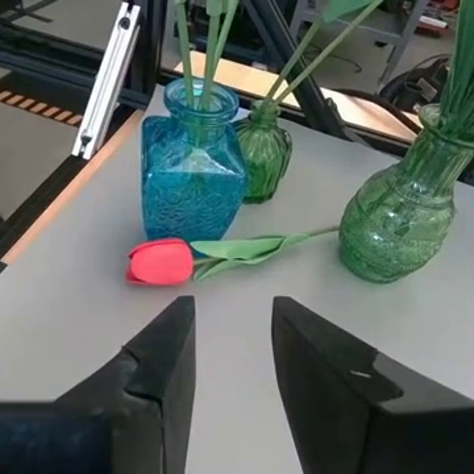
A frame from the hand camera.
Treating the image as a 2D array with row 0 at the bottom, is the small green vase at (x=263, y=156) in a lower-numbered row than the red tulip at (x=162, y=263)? no
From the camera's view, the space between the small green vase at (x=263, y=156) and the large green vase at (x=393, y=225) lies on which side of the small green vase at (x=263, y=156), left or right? right
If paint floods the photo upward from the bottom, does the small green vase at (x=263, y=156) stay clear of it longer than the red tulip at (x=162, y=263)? yes
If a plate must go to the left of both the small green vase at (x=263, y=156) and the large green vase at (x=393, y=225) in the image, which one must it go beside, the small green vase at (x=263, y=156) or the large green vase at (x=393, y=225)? the small green vase
